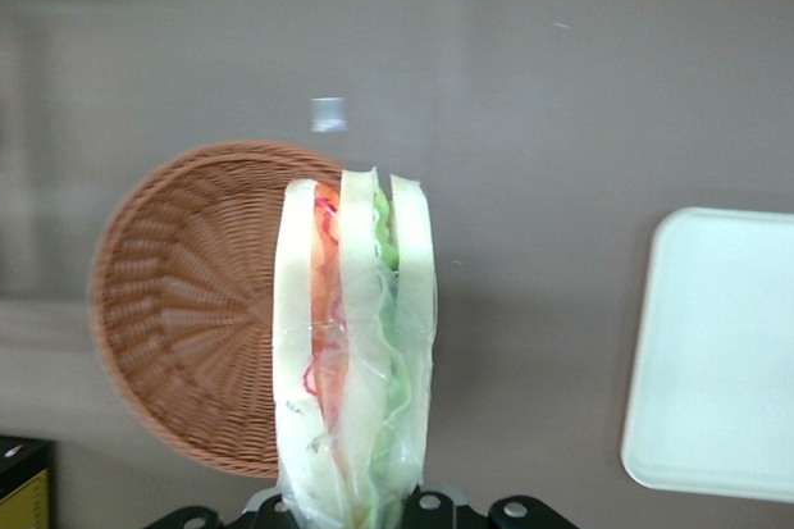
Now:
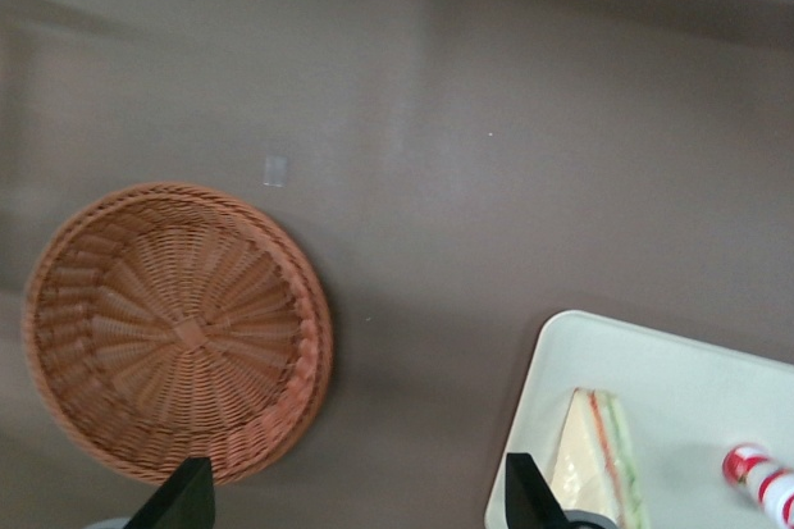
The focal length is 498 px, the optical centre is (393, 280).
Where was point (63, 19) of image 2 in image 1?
out of view
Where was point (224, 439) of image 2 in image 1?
hidden
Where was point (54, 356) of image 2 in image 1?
[130, 358]
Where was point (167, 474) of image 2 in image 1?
[272, 465]
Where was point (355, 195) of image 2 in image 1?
[419, 125]
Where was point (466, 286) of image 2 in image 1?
[561, 204]
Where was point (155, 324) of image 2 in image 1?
[228, 307]
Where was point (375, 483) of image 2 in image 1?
[493, 439]
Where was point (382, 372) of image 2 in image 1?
[481, 316]
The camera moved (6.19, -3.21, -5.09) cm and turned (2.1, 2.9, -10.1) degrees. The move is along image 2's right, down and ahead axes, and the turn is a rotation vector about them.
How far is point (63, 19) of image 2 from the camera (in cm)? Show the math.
Match in image 1: out of view, so can't triangulate
Depth by eye ≈ 49.0 cm
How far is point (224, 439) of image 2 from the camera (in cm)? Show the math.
Match in image 1: hidden, so can't triangulate
Depth by eye ≈ 50.5 cm
